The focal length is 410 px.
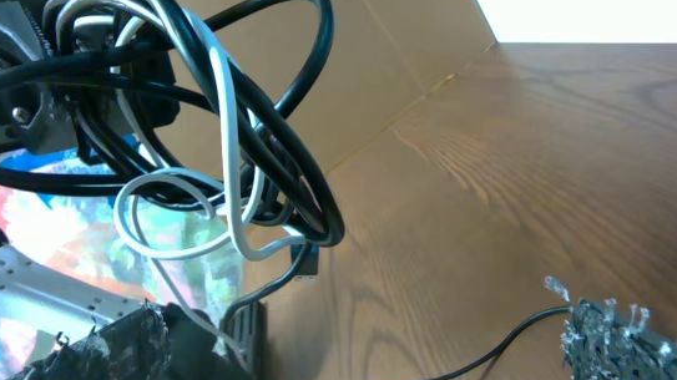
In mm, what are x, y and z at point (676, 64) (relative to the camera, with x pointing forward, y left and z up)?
(507, -443, 165)

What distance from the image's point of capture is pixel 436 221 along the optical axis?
580mm

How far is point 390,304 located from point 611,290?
247 millimetres

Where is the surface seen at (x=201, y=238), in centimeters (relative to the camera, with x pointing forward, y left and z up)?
(104.9, 34.9, -12.5)

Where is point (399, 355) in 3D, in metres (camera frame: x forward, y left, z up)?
(0.437, -0.067, -0.182)

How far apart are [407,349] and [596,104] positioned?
42.8cm

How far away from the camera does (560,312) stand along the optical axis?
355mm

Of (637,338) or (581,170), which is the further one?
(581,170)

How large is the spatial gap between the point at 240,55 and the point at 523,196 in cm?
68.2

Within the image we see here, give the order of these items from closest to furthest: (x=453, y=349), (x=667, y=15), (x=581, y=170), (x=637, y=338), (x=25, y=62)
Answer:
(x=637, y=338), (x=25, y=62), (x=453, y=349), (x=581, y=170), (x=667, y=15)

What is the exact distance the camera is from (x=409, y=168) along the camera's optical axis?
2.492 ft

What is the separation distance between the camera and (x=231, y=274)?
1.092 m

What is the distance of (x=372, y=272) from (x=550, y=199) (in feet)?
0.848

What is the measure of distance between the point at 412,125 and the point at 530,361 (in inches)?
25.46

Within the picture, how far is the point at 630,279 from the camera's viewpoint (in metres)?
0.335

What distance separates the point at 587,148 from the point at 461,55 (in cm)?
55.6

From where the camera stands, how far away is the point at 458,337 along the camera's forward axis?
406 mm

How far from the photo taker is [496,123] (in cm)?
67.9

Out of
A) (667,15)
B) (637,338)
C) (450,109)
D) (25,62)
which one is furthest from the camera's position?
(450,109)

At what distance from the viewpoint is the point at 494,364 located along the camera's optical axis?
358 mm

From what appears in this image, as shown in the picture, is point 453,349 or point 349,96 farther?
point 349,96

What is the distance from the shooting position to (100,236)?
995 mm

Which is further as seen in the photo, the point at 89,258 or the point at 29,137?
the point at 89,258
